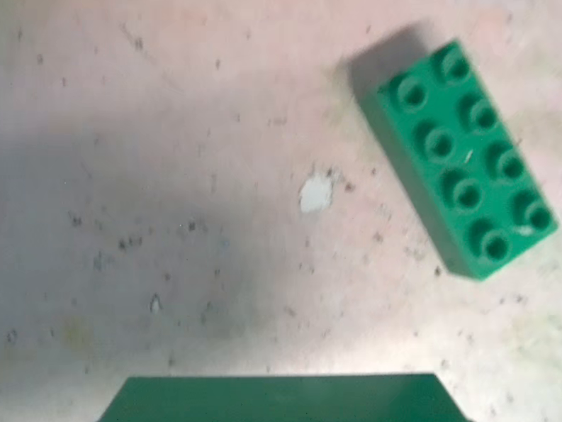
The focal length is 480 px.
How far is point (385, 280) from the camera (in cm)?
16.0
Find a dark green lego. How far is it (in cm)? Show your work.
Location: (456, 158)
Endpoints: (407, 69), (510, 260)
Apparent size = √((510 − 407)² + (260 − 69)²) = 217 px
True size ≈ 6.1 cm
Distance from the camera = focal length × true size / apparent size = 480 × 6.1 / 217 = 13.5 cm
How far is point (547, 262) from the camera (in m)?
0.167
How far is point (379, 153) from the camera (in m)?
0.163
